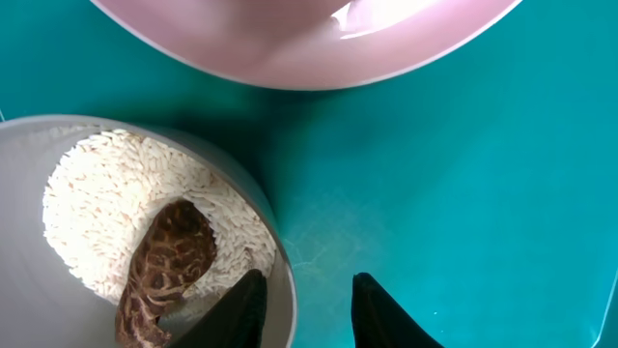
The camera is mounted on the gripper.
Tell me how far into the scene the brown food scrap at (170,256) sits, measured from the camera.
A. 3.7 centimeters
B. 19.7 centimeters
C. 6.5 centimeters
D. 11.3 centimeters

D. 11.3 centimeters

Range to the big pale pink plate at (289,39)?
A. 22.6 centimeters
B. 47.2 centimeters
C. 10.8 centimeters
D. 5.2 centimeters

C. 10.8 centimeters

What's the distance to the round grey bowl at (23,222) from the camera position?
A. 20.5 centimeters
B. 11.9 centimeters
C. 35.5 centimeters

B. 11.9 centimeters

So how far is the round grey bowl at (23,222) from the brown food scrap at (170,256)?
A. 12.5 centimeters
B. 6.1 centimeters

B. 6.1 centimeters

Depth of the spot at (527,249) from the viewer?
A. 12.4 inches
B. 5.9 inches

B. 5.9 inches

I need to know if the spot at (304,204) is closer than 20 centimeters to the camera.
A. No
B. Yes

B. Yes

